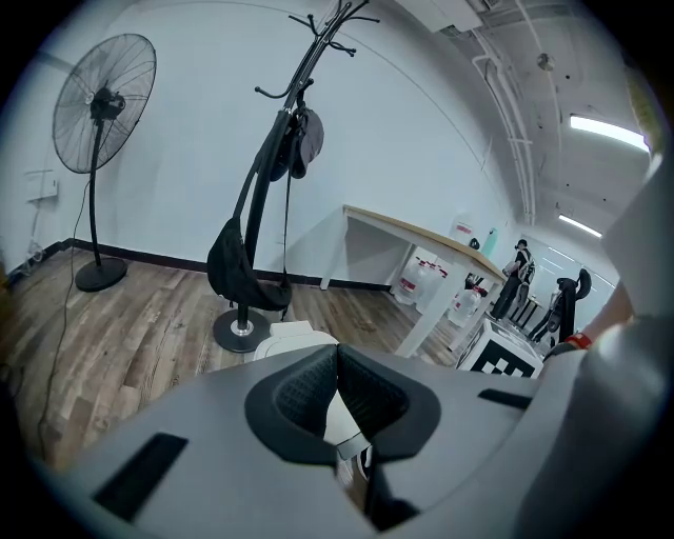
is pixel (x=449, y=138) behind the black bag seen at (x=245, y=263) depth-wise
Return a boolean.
true
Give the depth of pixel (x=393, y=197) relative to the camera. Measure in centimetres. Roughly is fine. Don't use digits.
one hundred forty-three centimetres
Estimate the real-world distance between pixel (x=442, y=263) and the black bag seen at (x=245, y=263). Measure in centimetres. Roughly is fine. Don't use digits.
two hundred thirty-four centimetres
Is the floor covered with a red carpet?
No, it's wood-look planks.
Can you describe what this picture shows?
A wide-angle view over a grey and black gripper shows a white-walled room with a wood-look floor, a standing fan, a coat stand holding a bag and a cap, and a table with plastic jugs beneath it.
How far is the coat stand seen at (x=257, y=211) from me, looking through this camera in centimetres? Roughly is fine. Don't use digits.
fifty-six centimetres
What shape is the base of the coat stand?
Round, like a disc.
